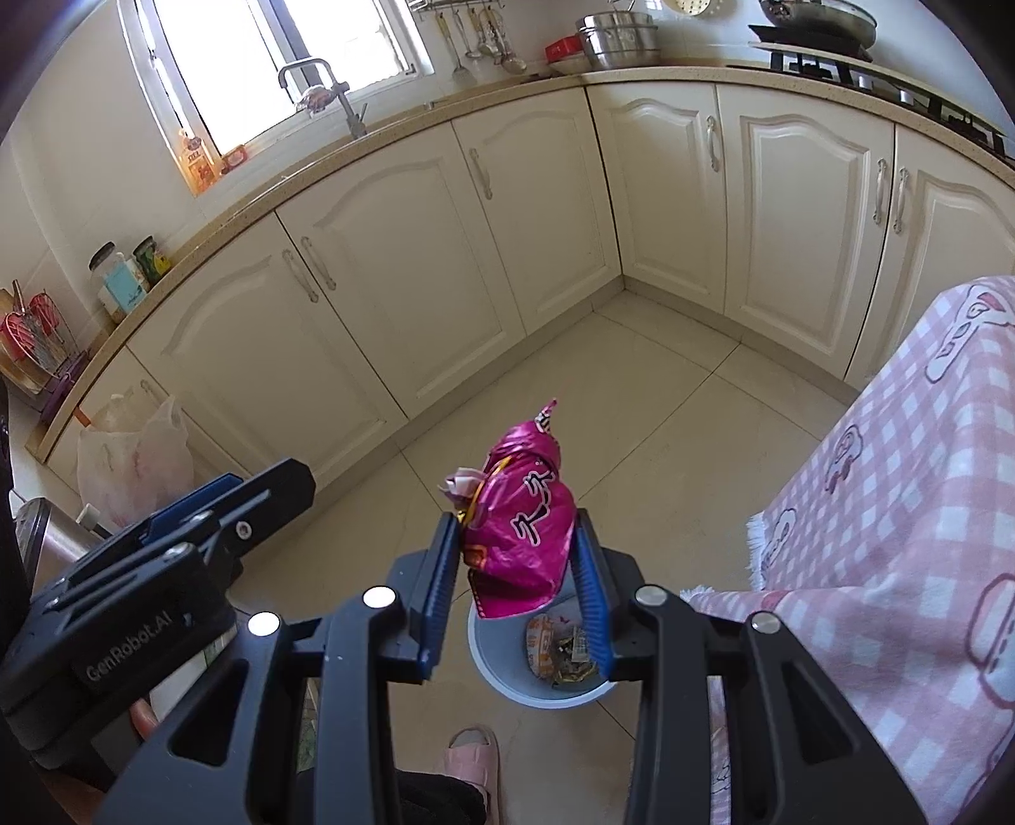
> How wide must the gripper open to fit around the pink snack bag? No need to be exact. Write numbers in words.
Three centimetres.
